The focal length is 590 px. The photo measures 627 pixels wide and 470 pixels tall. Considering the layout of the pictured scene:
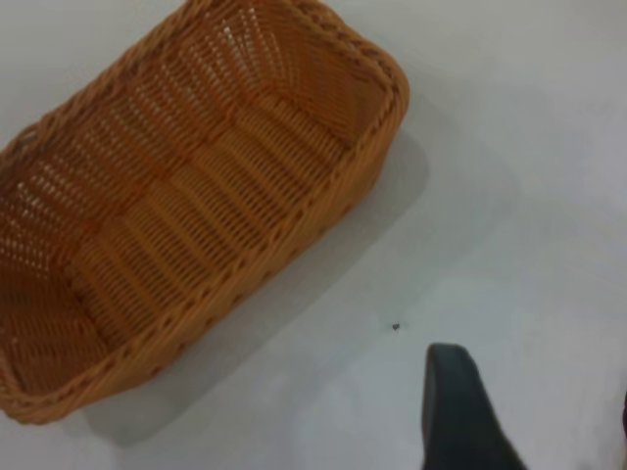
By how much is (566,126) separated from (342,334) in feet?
0.659

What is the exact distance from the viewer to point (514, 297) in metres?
0.357

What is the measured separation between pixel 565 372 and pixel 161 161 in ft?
0.976

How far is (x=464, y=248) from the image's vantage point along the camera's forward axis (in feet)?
1.242

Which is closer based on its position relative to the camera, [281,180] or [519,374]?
[519,374]

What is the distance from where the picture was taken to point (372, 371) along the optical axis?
1.185 ft

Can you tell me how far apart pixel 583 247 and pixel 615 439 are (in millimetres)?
110

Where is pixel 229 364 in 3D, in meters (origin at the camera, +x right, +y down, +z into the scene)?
(-0.051, 0.081, 0.388)

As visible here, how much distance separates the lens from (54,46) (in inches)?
20.47

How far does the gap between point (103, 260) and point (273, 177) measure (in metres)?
0.134

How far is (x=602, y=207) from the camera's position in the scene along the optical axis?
0.366 m

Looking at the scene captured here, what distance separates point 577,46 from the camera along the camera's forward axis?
41.9 centimetres

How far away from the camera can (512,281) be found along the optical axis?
0.362 m

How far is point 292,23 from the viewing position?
1.246 ft

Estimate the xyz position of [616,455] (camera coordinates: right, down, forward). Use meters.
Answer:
(0.159, 0.111, 0.309)

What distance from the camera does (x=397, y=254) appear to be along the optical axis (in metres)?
0.389

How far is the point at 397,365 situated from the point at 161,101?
0.235 m

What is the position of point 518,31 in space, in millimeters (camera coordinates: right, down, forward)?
(153, -152, 437)

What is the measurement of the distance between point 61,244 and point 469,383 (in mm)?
374
